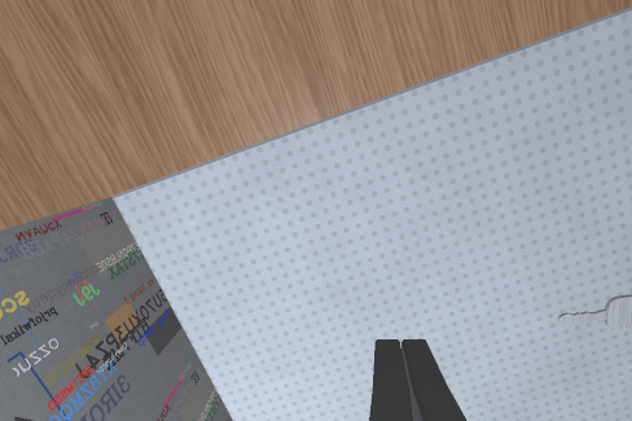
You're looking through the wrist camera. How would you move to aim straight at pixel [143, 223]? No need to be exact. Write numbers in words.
one hundred fifty-four millimetres to the left, then twelve millimetres up
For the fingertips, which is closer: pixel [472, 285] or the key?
pixel [472, 285]
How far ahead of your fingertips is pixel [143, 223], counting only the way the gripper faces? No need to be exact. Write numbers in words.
one hundred thirty millimetres
